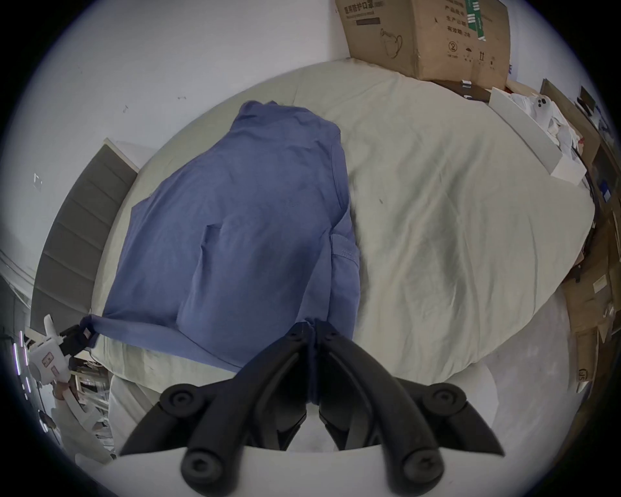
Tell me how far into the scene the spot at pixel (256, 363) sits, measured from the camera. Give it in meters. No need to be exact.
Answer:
I'd say 0.07m.
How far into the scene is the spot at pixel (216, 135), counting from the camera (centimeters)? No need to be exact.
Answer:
It's 43cm away.
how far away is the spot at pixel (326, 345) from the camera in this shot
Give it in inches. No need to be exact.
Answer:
That's 3in.
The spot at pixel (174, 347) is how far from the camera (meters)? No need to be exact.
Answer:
The spot at pixel (174, 347) sits about 0.19m away.
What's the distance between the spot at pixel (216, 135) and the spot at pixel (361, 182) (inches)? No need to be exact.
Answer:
approx 19in
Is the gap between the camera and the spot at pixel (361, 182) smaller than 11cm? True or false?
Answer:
false
